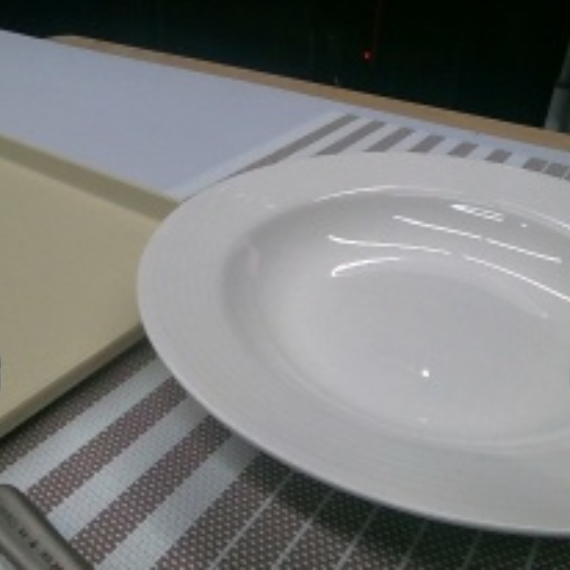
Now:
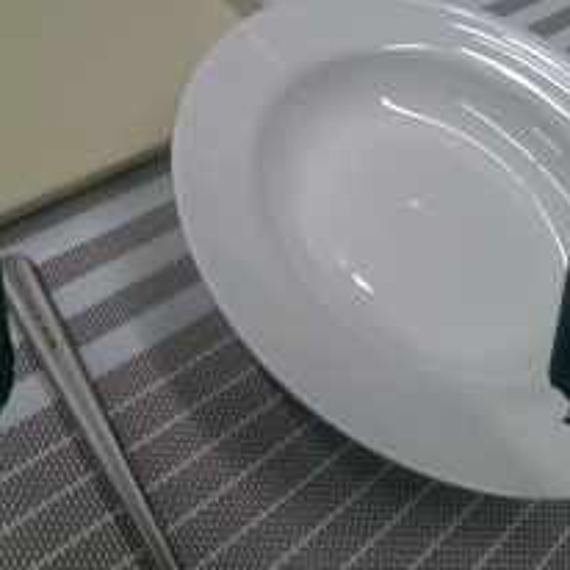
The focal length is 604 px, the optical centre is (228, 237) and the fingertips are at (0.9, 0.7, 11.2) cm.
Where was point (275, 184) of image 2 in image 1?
[255, 328]
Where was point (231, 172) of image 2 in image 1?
[207, 320]
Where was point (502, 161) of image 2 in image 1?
[458, 254]
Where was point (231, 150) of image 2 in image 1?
[200, 302]
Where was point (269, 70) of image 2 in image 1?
[214, 237]
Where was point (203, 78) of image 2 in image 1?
[150, 253]
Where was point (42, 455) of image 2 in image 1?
out of view
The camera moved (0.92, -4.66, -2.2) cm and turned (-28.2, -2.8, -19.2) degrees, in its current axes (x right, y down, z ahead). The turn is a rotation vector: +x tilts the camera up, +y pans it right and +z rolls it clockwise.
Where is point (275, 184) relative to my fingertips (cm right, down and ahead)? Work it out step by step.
Same point in image 1: (255, 328)
Lens distortion: small
With the camera's turn undone = (255, 328) rotated by (28.2, 2.8, 19.2) degrees = (306, 37)
Shift in y = 37 - 184 = -147 px
Pixels from centre = 37 - 237 = -200 px
Depth = (focal length * move down - pixels from centre * move ahead) / shift = (604 * (-4.66) - (-200) * (-2.2)) / (-147) = (-2814.64 - 440) / (-147) = -3254.64 / (-147) = 22.1 cm
Right of the camera = (x - centre x) * depth / focal length = (275 - 228) * 22.1 / 604 = 1.7 cm
Down from the camera = (y - centre y) * depth / focal length = (184 - 237) * 22.1 / 604 = -1.9 cm
Offset = (right, down, depth) - fingertips = (1.7, -1.9, 22.1) - (0.9, 0.7, 11.2) = (0.8, -2.6, 10.9) cm
Is that point where the fingertips would close? no
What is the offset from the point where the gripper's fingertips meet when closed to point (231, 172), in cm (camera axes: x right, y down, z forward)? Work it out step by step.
Same point in image 1: (207, 320)
Lens distortion: small
With the camera's turn undone = (207, 320) rotated by (28.2, 2.8, 19.2) degrees = (261, 11)
Shift in y = 11 - 172 = -161 px
Pixels from centre = 11 - 237 = -226 px
Depth = (focal length * move down - pixels from centre * move ahead) / shift = (604 * (-4.66) - (-226) * (-2.2)) / (-161) = (-2814.64 - 497.2) / (-161) = -3311.84 / (-161) = 20.6 cm
Right of the camera = (x - centre x) * depth / focal length = (231 - 228) * 20.6 / 604 = 0.1 cm
Down from the camera = (y - centre y) * depth / focal length = (172 - 237) * 20.6 / 604 = -2.2 cm
Offset = (right, down, depth) - fingertips = (0.1, -2.2, 20.6) - (0.9, 0.7, 11.2) = (-0.8, -2.9, 9.4) cm
Is that point where the fingertips would close? no
